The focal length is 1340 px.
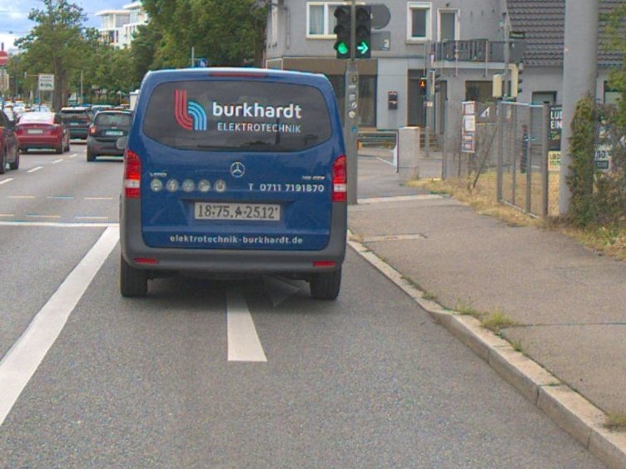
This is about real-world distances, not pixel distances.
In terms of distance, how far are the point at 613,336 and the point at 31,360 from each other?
3.71 metres

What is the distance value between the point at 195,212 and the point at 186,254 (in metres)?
0.32

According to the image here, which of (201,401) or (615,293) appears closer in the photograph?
(201,401)

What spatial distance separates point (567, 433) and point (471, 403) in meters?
0.71

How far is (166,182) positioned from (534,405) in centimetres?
376

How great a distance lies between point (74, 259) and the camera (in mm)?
14411

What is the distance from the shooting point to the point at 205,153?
400 inches

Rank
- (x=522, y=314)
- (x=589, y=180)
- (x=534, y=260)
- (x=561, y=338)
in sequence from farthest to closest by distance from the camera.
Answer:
1. (x=589, y=180)
2. (x=534, y=260)
3. (x=522, y=314)
4. (x=561, y=338)

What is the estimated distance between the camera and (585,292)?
11222mm

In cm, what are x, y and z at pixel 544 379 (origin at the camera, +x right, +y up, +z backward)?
(129, -77, -772)

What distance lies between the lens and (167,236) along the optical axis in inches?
402

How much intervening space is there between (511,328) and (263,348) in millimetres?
1679

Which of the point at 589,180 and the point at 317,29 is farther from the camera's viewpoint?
the point at 317,29

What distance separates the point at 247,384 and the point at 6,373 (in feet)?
4.70

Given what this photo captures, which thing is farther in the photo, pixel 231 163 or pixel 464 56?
pixel 464 56

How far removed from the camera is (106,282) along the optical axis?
12.5 metres

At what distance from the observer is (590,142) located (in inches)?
626

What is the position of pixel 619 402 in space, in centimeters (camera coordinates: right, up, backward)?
(155, -81, -701)

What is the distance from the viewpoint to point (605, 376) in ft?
25.0

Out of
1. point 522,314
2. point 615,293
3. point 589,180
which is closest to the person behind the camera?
point 522,314

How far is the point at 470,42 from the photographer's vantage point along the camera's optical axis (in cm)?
5417

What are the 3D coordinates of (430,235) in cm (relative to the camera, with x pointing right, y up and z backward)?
(144, -1, -1672)

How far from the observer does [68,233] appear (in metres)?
17.6
